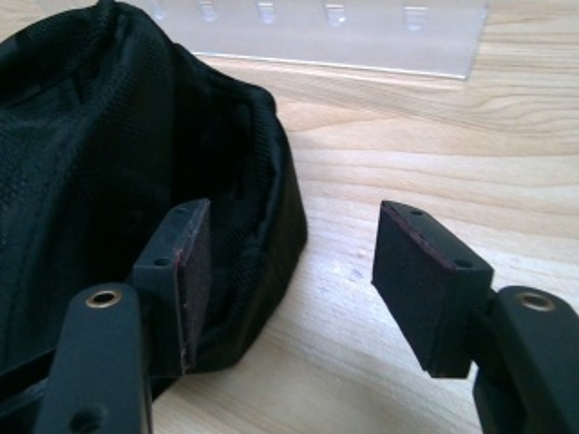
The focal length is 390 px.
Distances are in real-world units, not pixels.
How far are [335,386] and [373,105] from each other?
135mm

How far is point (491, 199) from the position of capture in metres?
0.159

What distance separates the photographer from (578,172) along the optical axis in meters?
0.161

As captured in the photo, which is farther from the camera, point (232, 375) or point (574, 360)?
point (232, 375)

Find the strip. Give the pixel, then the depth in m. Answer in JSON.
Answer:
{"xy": [332, 29], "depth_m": 0.222}

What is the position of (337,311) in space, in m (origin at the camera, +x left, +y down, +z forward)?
(-0.017, 0.034, 0.141)

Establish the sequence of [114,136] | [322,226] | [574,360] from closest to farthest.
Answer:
1. [574,360]
2. [114,136]
3. [322,226]

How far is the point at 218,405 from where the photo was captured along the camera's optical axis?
0.417ft

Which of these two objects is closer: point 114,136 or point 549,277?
point 114,136

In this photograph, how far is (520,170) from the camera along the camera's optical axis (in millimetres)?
165

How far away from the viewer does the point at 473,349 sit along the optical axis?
0.237 feet

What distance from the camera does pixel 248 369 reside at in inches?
5.23

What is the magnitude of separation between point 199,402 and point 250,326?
0.032 metres

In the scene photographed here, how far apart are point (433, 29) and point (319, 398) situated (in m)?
0.188

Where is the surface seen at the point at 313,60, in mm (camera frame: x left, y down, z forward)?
(-14, -91, 228)

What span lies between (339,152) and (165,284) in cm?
13.3

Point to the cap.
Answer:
(49, 181)

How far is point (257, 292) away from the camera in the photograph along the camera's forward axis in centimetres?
12.2

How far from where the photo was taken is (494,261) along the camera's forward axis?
0.144 m
